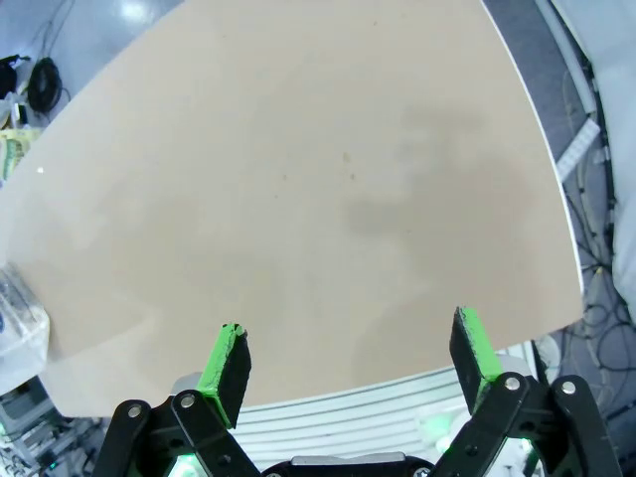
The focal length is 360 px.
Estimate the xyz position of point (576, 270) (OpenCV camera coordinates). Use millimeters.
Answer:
(335, 33, 379)

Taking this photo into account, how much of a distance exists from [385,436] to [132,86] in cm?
75.2

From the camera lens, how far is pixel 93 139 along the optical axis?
0.489 metres

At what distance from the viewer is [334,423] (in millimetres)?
625

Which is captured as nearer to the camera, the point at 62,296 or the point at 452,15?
the point at 452,15

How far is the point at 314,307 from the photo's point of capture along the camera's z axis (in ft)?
1.484

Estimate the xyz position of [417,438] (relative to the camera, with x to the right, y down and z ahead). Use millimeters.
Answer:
(187, 366, 591)

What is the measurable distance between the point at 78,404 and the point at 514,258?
0.859 meters

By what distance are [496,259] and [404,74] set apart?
0.829ft

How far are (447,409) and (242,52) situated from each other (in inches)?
25.84

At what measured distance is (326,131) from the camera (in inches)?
16.54

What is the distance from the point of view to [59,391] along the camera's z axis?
1.984ft

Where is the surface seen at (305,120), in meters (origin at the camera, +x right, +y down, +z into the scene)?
(-0.016, -0.154, 0.423)

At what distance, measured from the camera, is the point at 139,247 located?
0.494 meters

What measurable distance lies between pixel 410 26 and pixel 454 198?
0.225m

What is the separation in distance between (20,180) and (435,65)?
2.560 ft

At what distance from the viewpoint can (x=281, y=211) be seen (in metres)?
0.444

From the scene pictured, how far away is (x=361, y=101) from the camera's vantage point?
0.407 m

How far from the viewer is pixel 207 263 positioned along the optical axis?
474 millimetres

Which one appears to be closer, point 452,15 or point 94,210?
point 452,15
